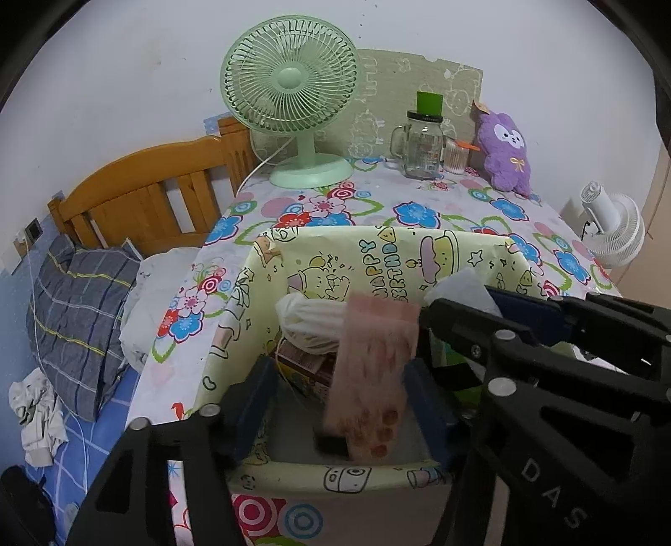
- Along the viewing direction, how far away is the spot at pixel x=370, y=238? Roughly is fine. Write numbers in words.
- seven inches
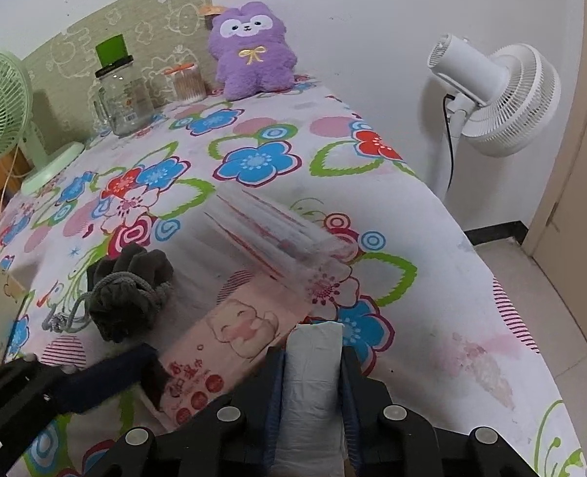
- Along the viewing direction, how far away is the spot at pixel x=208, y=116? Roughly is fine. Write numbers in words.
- sixteen inches
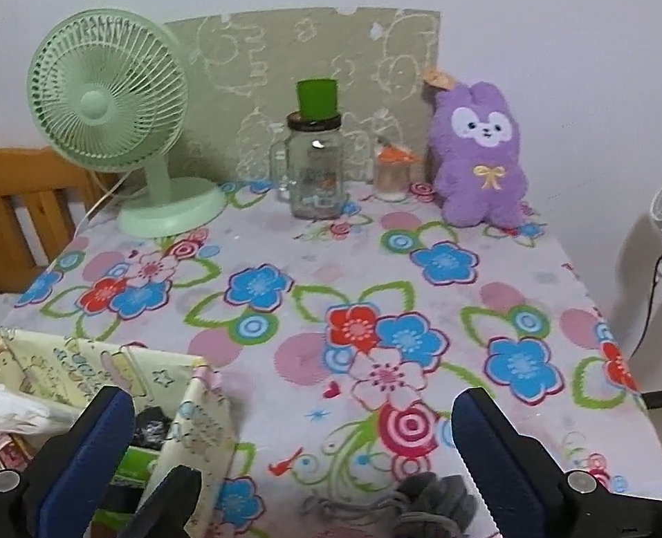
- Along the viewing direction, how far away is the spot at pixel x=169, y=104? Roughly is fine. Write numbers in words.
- seventeen inches
